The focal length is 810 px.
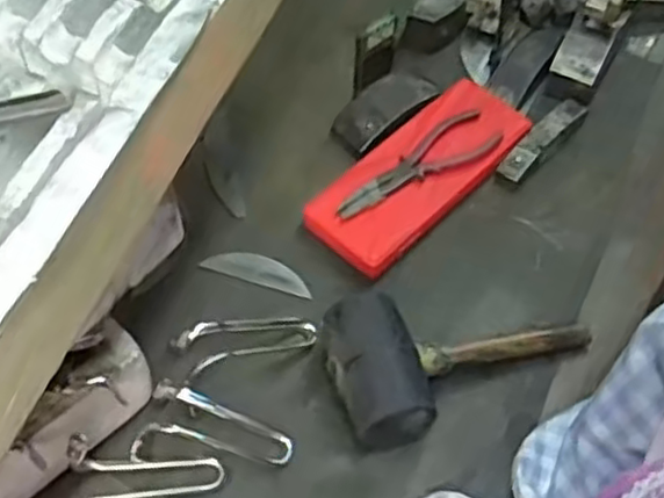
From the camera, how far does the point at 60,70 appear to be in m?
0.483

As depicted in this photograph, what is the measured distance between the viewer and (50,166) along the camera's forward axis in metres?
0.460

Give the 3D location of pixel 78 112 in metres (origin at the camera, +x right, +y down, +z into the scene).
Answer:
(-0.148, -0.080, 0.476)

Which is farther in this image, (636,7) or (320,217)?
(636,7)

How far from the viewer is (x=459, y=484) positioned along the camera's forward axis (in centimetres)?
66.9

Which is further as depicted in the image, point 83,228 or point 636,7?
point 636,7

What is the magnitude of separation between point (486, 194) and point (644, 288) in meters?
0.182

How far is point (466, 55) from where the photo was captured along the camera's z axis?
3.226 ft

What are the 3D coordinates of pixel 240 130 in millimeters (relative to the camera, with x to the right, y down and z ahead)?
(-102, -133, 907)

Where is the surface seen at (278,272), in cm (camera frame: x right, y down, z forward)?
(-5.2, 2.2, 77.8)

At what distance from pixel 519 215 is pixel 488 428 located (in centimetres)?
24.2

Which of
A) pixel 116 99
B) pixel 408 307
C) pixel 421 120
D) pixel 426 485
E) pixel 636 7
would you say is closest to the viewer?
pixel 116 99

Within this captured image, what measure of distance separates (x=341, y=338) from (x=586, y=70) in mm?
455

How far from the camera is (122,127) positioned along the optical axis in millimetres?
437

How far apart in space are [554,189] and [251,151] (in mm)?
332

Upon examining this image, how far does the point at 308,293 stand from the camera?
770mm

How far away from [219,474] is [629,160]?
1.822 ft

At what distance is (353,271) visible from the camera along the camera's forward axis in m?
0.784

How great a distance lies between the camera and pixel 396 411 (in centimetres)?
61.4

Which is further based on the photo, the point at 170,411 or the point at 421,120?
the point at 421,120

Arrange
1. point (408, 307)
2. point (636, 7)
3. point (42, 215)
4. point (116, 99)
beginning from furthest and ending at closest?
point (636, 7)
point (408, 307)
point (116, 99)
point (42, 215)

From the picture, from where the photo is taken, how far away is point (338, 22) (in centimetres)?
100.6

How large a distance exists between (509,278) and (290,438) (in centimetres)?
26.6
